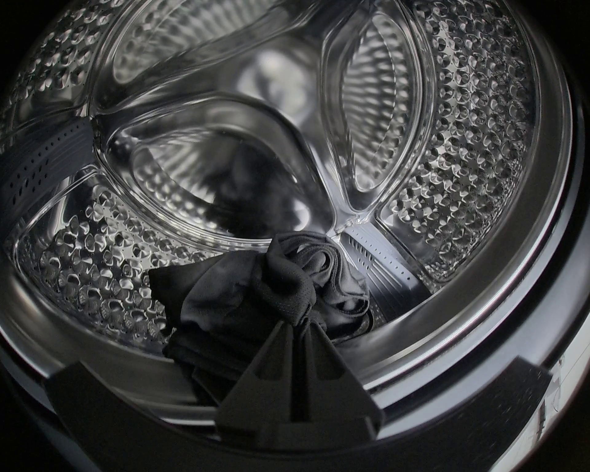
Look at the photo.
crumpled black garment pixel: (246, 295)
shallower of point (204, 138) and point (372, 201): point (204, 138)
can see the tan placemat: no
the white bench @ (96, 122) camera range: no white bench in this image
